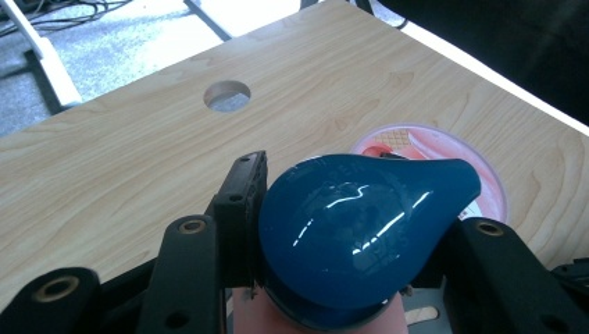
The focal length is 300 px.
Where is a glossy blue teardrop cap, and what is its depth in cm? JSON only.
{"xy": [359, 213], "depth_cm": 7.3}
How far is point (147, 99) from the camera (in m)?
0.317
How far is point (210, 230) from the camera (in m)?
0.072
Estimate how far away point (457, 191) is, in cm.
7.9
